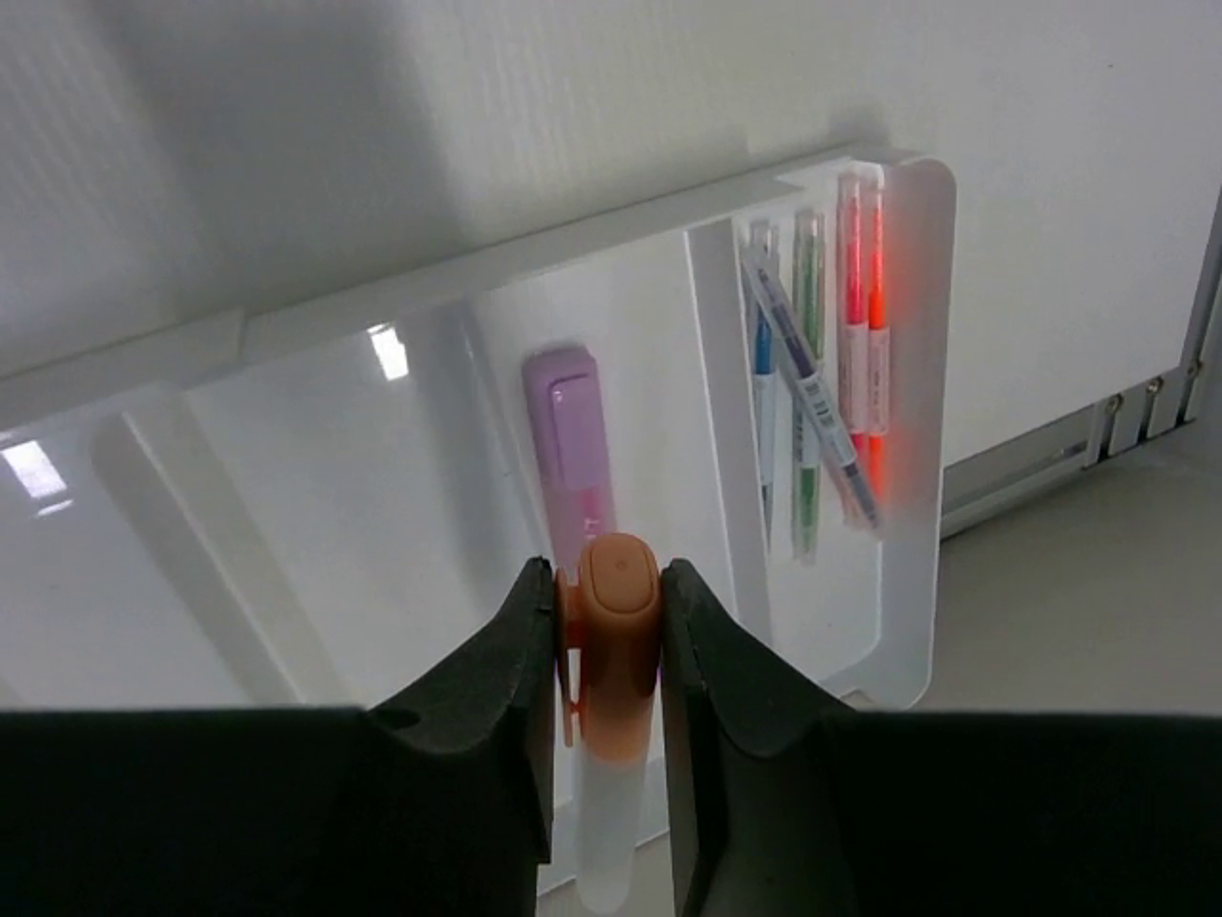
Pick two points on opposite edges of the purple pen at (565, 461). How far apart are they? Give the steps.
Real size ≈ 2.3 cm
Opposite edges: (539, 465), (605, 456)
Size in pixels = √((605 - 539)² + (465 - 456)²) = 67 px
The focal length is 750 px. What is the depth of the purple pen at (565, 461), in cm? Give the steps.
Distance = focal length × real size / size in pixels = 750 × 2.3 / 67 = 25.7 cm
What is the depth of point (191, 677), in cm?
25.5
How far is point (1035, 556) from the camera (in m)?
0.433
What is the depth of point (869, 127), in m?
0.259
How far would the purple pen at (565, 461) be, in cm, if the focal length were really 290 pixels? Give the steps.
Distance = focal length × real size / size in pixels = 290 × 2.3 / 67 = 10.0 cm
